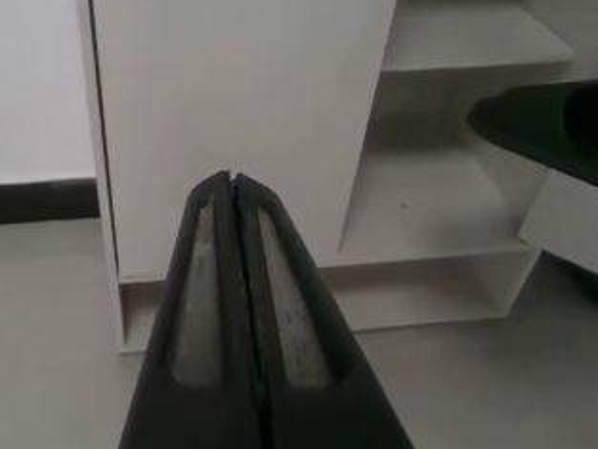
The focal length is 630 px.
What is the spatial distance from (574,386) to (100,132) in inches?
28.20

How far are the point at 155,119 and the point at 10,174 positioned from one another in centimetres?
42.7

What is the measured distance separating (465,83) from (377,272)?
0.300 metres

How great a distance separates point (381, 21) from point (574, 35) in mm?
282

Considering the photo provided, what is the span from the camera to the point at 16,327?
0.795 m

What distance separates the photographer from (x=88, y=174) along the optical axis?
90.5 centimetres

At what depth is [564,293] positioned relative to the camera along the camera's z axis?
101.8 cm

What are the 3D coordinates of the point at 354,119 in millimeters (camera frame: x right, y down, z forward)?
(51, -105, 637)

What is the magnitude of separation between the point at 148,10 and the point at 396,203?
18.70 inches

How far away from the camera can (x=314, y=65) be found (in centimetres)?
58.2

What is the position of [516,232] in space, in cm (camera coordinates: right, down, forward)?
(27.1, 0.9, 85.8)

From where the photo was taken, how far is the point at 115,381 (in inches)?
30.41

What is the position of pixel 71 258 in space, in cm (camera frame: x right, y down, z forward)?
(-34.3, 5.2, 88.8)

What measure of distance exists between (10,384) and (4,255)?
220 mm

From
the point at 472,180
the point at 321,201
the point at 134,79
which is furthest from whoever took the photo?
the point at 472,180

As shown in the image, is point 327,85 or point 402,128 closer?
point 327,85

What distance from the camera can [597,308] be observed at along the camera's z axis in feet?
3.311

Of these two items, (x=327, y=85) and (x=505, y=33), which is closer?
(x=327, y=85)

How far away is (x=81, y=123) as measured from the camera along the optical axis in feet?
2.774

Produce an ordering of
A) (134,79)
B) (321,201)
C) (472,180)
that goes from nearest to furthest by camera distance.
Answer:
(134,79) → (321,201) → (472,180)

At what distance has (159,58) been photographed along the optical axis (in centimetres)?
52.7

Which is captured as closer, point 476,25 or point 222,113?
point 222,113

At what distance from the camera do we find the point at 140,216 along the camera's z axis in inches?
25.19
